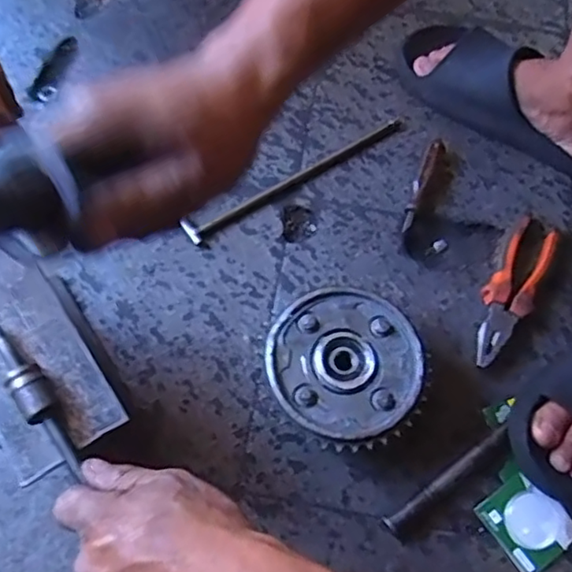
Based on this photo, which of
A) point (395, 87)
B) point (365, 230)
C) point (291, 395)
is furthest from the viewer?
point (395, 87)

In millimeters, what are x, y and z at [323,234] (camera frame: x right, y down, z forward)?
(38, -53, 628)

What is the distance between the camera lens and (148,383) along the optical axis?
556 mm

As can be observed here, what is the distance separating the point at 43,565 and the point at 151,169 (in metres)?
0.39

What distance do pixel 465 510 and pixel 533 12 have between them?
59.8cm

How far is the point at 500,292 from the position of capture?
1.926ft

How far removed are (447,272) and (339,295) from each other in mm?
141

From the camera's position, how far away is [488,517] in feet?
1.73

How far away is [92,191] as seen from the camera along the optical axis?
24.9 cm

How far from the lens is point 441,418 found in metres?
0.56

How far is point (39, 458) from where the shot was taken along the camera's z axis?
392mm

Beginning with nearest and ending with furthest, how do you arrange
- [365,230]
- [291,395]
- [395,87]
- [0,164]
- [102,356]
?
[0,164] < [291,395] < [102,356] < [365,230] < [395,87]

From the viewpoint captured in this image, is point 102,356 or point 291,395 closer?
point 291,395

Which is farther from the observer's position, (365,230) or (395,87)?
(395,87)

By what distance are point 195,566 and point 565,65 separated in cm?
55.3

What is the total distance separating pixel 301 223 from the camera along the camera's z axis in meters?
0.64

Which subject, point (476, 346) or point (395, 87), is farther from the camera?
point (395, 87)

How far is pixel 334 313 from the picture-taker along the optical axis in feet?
1.75

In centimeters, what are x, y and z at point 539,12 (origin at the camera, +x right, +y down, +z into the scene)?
(31.6, -34.2, 75.3)

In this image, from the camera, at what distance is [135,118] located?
272 mm

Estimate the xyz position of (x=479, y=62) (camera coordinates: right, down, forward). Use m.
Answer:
(0.206, -0.237, 0.643)

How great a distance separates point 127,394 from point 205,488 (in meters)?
0.22

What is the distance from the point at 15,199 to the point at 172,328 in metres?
0.36
